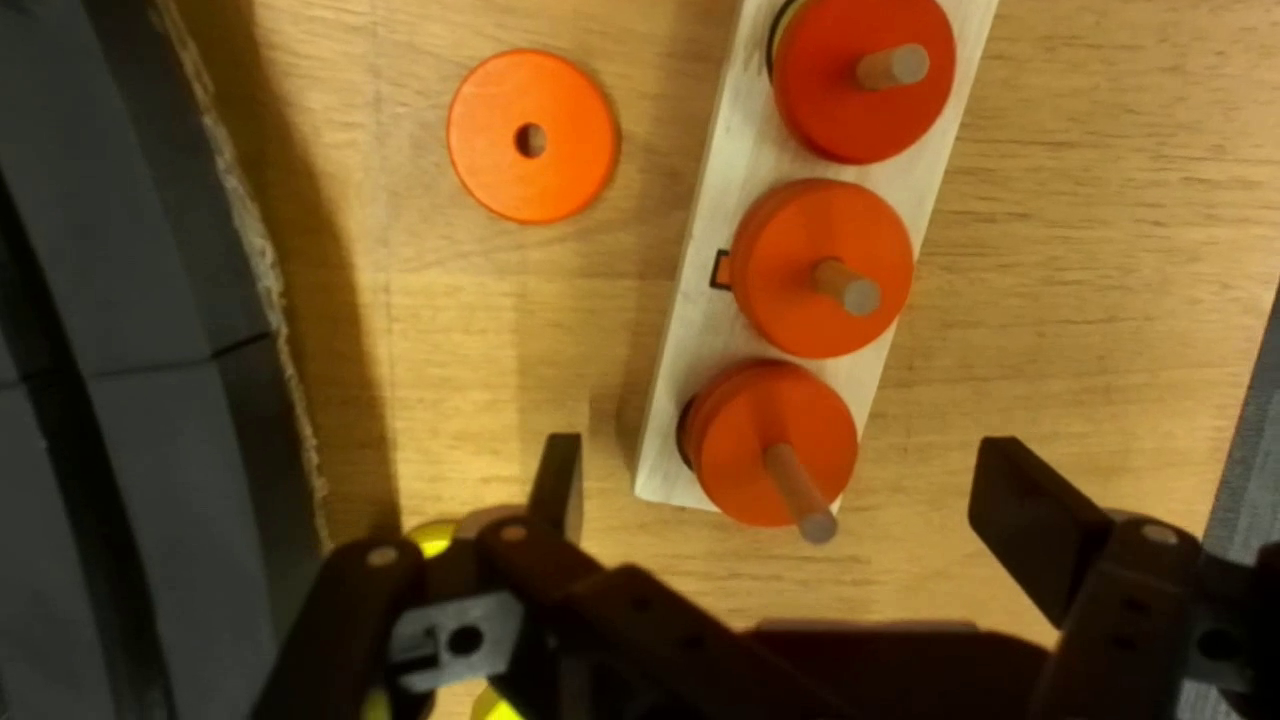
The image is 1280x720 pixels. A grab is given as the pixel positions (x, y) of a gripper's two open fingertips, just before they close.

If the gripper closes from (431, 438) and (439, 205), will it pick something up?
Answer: No

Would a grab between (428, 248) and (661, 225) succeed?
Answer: No

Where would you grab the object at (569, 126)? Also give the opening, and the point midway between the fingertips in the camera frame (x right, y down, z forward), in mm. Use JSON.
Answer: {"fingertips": [[523, 267], [549, 3]], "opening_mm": 59, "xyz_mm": [-25, -52, 171]}

